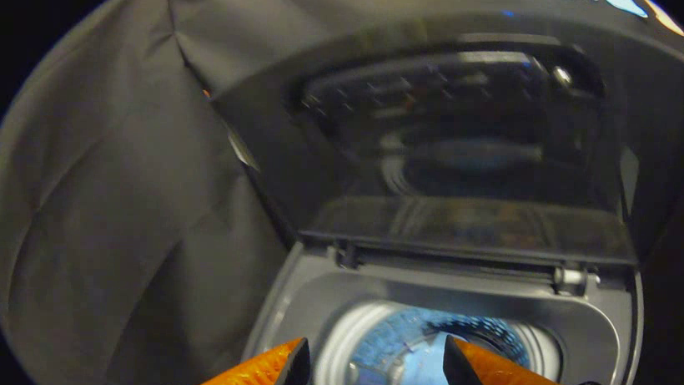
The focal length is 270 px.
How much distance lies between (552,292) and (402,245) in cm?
16.2

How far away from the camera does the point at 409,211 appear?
0.241 meters

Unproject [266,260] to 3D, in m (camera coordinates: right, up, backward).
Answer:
(-0.215, -0.208, -0.718)

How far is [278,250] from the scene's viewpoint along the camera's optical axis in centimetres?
74.3

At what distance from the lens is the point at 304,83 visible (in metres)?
0.174

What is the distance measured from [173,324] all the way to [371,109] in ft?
2.365

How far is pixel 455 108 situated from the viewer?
0.473ft

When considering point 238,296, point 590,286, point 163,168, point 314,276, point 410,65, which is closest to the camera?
point 410,65

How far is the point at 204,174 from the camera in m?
0.605

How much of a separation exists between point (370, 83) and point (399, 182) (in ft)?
0.319

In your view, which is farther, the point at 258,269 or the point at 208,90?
the point at 258,269

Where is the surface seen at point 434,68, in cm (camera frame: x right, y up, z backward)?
(4.6, 8.1, -13.1)

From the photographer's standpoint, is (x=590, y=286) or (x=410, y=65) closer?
(x=410, y=65)

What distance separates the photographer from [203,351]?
22.53 inches

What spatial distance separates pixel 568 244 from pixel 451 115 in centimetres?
16.9

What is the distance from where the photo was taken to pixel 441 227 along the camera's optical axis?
0.788ft

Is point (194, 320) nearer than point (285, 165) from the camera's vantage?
No

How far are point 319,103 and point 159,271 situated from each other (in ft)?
1.990

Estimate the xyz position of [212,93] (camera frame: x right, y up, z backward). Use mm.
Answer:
(-330, 297, -593)

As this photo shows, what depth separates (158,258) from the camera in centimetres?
52.5

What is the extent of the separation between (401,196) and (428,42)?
14.7cm

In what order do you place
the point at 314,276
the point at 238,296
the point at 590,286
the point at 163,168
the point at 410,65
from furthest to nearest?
the point at 238,296
the point at 163,168
the point at 314,276
the point at 590,286
the point at 410,65

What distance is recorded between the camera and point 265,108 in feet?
0.681
